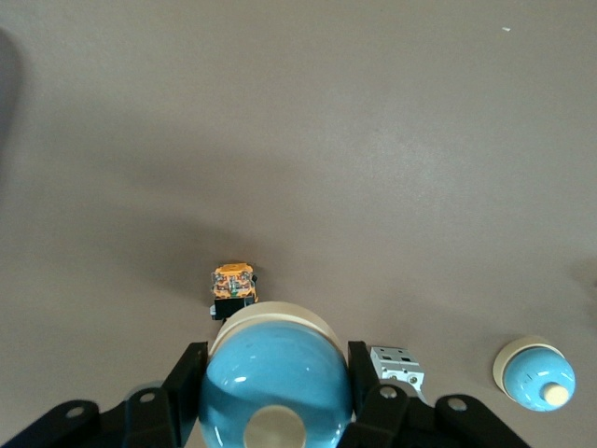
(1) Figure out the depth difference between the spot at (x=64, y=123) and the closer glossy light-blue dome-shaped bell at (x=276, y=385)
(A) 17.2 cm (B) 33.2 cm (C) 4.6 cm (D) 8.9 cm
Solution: (A) 17.2 cm
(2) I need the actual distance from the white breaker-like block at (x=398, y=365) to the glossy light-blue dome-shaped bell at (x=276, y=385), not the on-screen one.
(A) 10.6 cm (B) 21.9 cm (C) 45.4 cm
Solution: (B) 21.9 cm
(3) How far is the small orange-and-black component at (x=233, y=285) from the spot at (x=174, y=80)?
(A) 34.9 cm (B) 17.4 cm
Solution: (B) 17.4 cm
